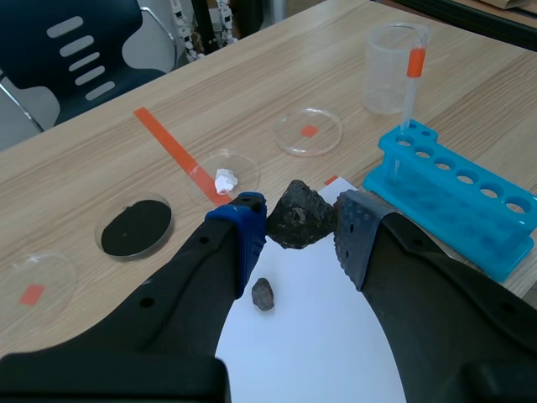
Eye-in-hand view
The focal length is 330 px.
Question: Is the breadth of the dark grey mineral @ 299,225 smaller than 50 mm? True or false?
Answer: True.

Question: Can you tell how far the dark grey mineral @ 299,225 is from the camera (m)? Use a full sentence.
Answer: The dark grey mineral @ 299,225 sits 0.140 m from the camera.

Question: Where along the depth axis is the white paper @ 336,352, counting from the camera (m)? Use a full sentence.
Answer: The estimated depth of the white paper @ 336,352 from the camera is 0.274 m.

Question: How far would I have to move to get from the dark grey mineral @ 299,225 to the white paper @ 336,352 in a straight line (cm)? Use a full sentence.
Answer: Measured in 3D, the distance from the dark grey mineral @ 299,225 to the white paper @ 336,352 is 18.0 cm.

